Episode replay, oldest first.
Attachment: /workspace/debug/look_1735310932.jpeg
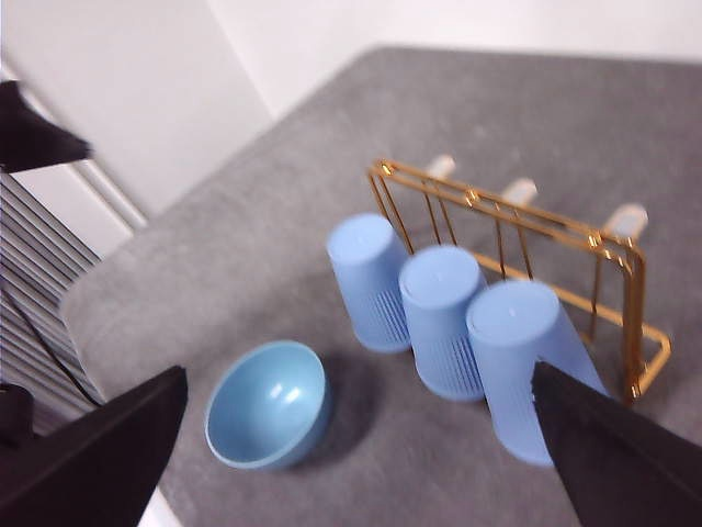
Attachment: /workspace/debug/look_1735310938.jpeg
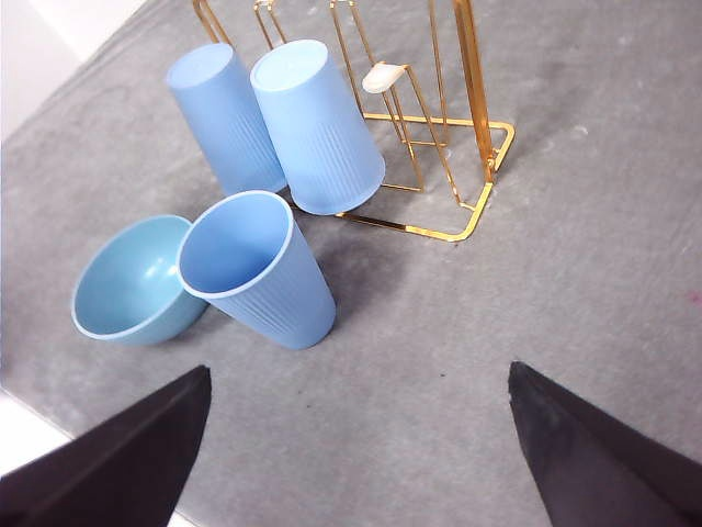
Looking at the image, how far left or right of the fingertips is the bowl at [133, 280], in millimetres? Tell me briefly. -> I'd say 201 millimetres left.
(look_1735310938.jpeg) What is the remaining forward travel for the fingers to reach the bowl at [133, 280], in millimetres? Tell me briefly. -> 301 millimetres along the approach axis.
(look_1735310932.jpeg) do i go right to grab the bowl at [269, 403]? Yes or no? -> No
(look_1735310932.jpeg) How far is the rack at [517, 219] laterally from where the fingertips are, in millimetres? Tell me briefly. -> 102 millimetres right, approximately.
